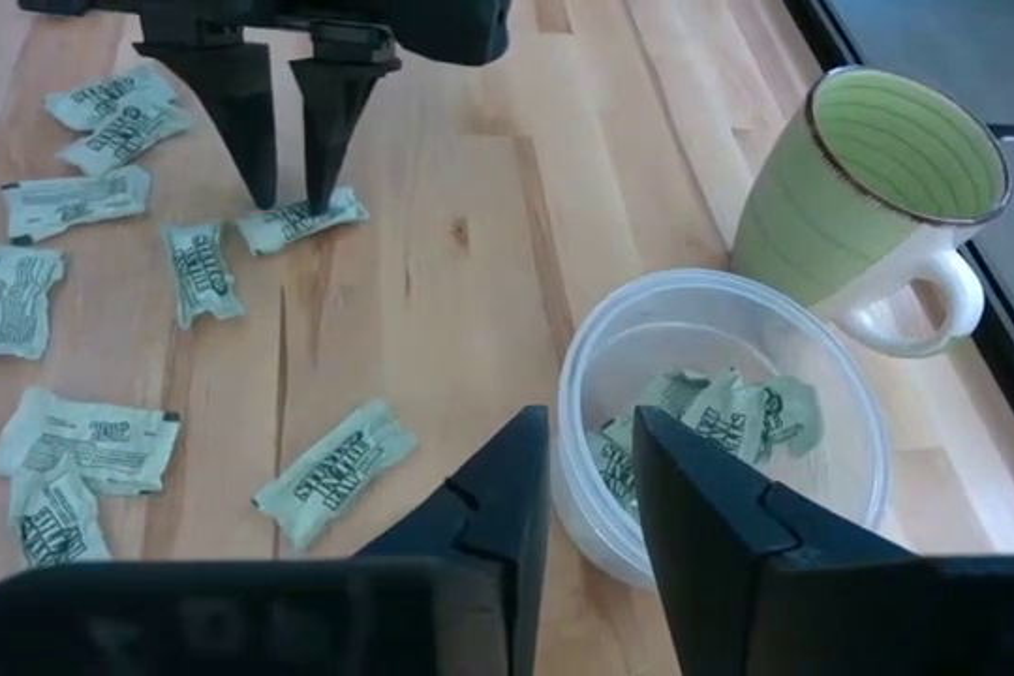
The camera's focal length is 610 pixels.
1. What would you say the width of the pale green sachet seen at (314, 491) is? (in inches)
1.0 in.
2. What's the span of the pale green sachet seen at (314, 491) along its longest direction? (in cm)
5.7 cm.
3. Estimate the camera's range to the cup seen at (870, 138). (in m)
0.275 m.
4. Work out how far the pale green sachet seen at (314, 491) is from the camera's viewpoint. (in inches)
8.9 in.
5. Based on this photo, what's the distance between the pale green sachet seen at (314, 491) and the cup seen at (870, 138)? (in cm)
27.9 cm.
